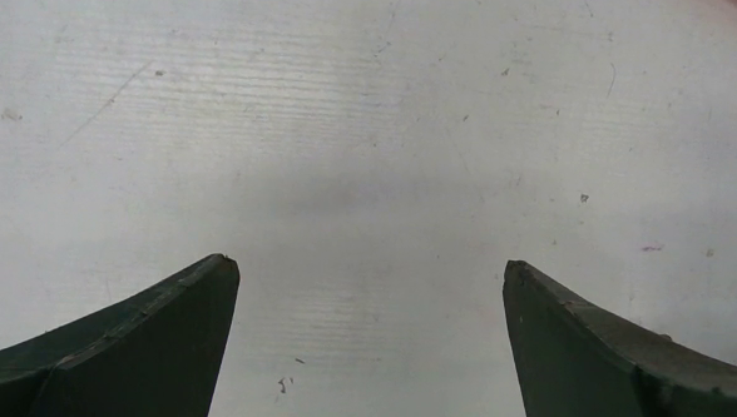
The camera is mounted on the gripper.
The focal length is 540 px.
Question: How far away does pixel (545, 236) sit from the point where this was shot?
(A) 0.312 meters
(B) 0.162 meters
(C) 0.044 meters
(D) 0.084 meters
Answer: (A) 0.312 meters

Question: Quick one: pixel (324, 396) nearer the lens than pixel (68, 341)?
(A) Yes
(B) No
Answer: (B) No

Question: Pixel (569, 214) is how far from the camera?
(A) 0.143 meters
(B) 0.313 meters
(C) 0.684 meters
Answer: (B) 0.313 meters

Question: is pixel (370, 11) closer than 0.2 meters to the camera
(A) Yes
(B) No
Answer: (B) No

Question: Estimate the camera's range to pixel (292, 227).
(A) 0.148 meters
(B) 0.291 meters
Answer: (B) 0.291 meters

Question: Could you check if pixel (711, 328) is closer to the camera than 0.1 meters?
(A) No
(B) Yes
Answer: (A) No

